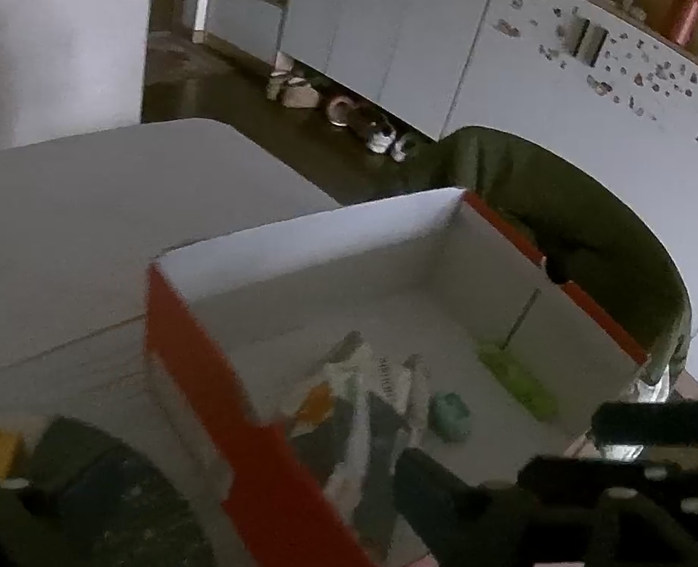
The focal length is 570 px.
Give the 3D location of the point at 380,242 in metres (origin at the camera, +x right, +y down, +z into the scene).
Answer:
(0.023, -0.030, 0.414)

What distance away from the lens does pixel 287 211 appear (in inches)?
20.79

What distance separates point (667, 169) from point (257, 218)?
1.523 m

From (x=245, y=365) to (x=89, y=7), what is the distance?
104.4 cm

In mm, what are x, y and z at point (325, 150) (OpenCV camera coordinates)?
(-84, -524, 2200)

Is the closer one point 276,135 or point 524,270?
point 524,270

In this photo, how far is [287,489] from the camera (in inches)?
9.08

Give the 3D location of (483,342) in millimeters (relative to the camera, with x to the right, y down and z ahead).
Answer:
(112, 47, 459)

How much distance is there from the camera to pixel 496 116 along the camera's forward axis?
189.5 cm

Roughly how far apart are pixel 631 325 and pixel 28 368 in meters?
0.665

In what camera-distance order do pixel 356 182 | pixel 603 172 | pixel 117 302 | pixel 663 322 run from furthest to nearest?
1. pixel 356 182
2. pixel 603 172
3. pixel 663 322
4. pixel 117 302

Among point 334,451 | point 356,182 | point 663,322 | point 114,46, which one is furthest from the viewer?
point 356,182

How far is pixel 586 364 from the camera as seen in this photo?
1.273 feet

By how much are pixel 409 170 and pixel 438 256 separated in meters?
0.393

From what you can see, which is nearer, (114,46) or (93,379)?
(93,379)

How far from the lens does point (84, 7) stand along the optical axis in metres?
1.021

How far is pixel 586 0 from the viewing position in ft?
5.012

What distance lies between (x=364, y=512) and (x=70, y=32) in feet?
3.867

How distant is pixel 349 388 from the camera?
0.304 metres

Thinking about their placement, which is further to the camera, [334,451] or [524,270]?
[524,270]

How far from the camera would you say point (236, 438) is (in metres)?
0.258

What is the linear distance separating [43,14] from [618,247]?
1.134 meters

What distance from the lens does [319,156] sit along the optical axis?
2148 millimetres
